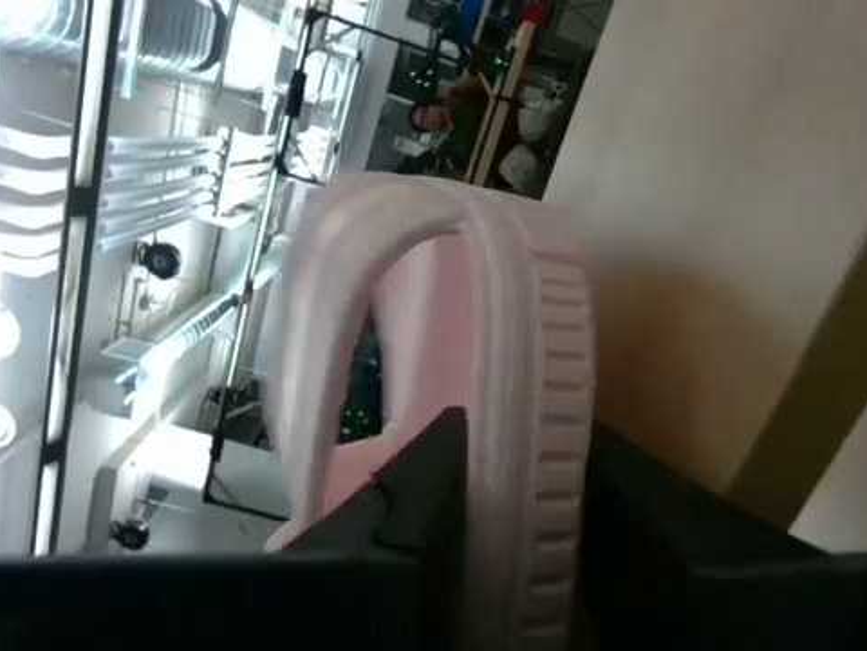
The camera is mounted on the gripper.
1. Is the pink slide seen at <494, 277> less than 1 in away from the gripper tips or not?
no
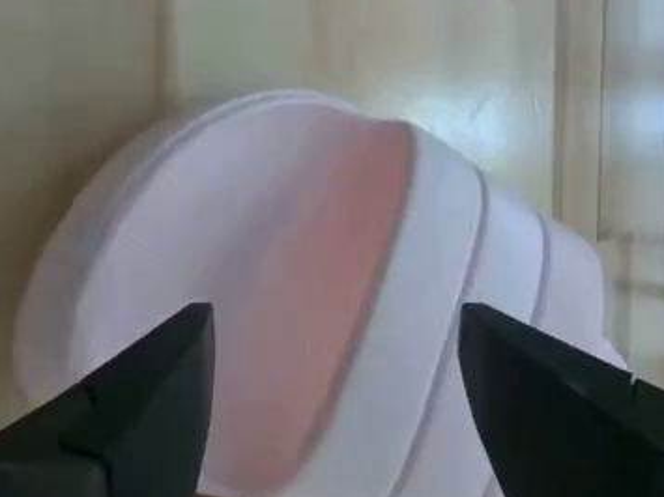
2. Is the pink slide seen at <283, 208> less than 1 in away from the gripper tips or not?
no
